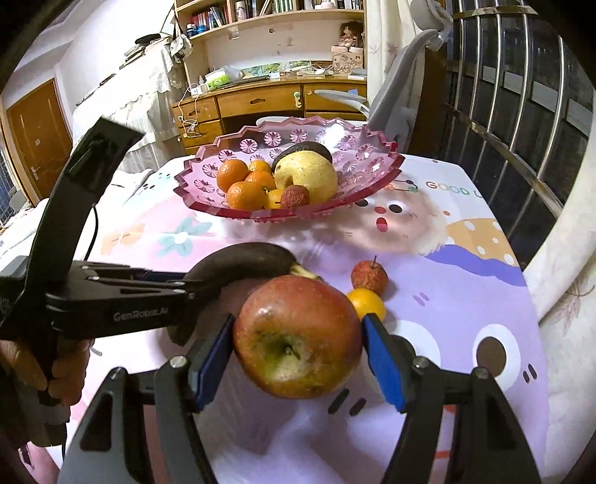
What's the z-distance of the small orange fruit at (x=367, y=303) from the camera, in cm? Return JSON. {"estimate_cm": 15.8}
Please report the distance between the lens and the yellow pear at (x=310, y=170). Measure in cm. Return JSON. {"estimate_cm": 21.8}
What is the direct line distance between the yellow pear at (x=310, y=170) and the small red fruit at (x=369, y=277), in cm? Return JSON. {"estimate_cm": 12.0}
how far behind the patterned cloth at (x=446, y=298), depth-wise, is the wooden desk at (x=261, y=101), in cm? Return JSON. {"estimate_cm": 82.2}
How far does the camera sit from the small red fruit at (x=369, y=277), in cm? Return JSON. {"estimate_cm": 17.6}
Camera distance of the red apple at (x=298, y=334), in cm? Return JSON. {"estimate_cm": 9.4}
